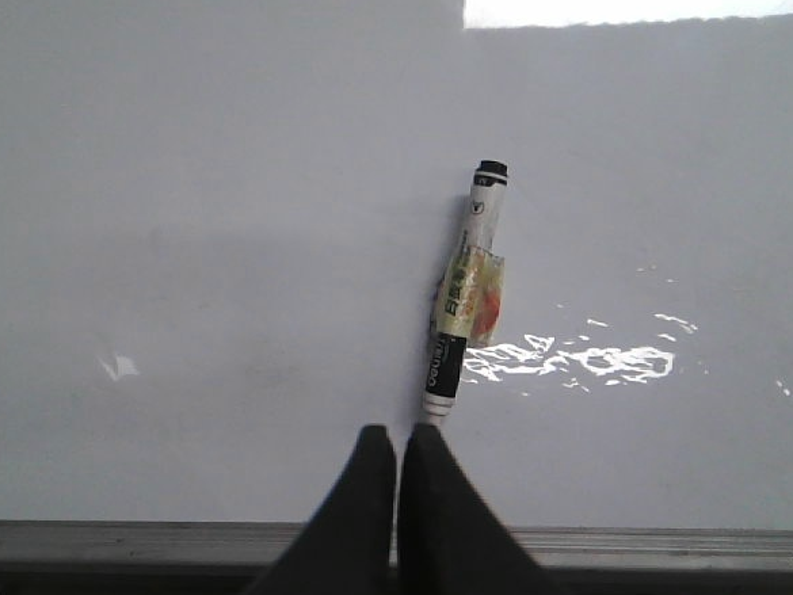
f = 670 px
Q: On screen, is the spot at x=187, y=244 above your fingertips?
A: Yes
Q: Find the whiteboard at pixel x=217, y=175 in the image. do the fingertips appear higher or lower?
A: Lower
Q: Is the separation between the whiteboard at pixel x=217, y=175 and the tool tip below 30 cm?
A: Yes
